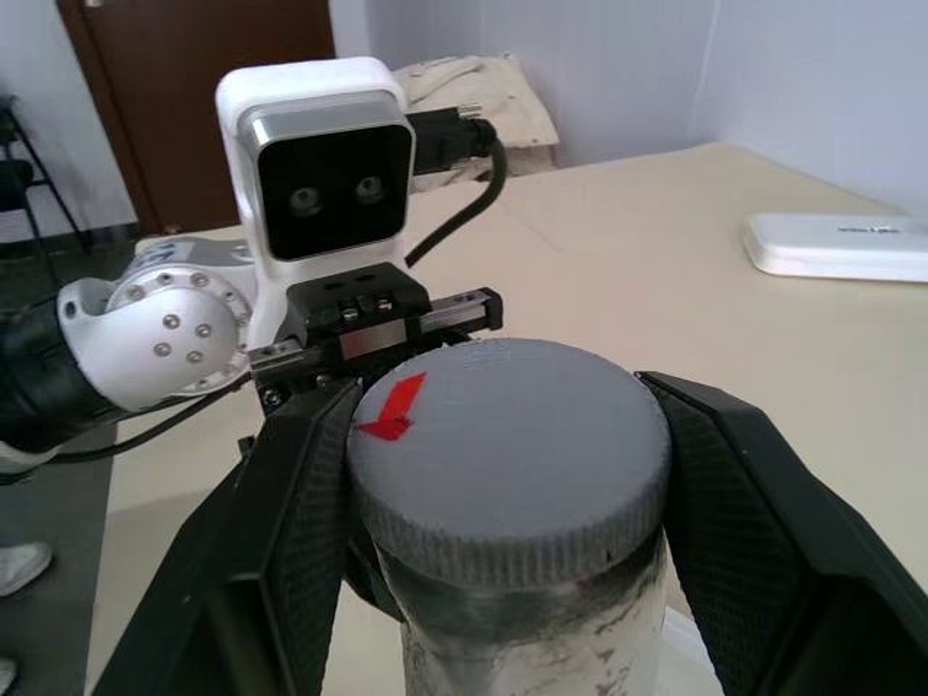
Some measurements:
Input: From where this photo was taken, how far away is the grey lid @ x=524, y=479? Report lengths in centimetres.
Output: 7.5 centimetres
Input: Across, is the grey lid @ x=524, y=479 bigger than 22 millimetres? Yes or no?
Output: yes
